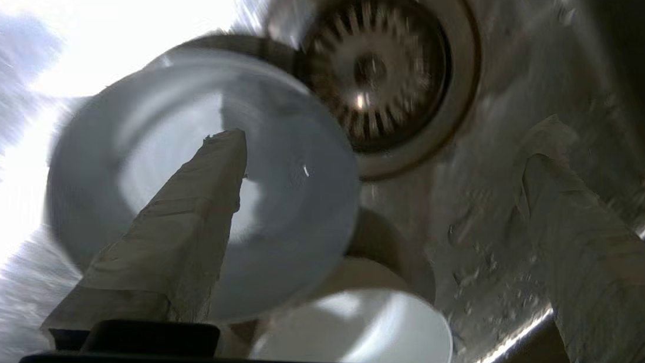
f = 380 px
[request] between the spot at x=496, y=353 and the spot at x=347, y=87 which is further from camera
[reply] spot at x=496, y=353
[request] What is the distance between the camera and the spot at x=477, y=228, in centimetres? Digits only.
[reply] 24.2
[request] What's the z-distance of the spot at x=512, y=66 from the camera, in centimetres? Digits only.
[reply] 20.0
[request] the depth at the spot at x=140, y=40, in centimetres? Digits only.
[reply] 17.1
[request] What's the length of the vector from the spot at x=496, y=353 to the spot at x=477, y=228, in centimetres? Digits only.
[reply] 12.3
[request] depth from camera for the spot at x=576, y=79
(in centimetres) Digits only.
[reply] 20.8
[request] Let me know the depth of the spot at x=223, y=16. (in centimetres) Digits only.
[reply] 16.9
